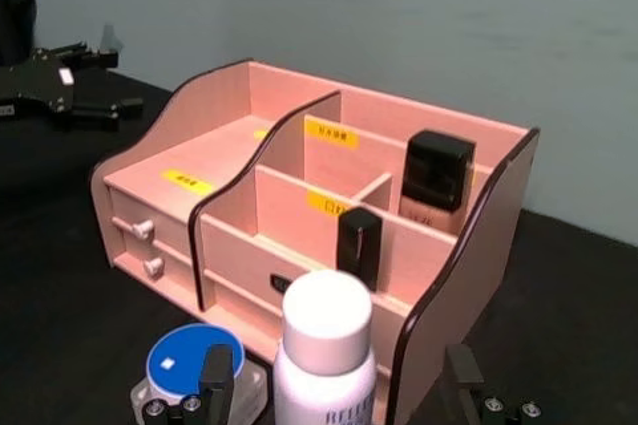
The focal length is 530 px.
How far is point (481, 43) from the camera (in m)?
0.510
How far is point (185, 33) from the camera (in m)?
0.763
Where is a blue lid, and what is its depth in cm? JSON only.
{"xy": [174, 361], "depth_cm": 28.8}
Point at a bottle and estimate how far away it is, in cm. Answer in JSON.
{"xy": [324, 367], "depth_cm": 19.8}
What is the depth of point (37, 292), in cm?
41.6
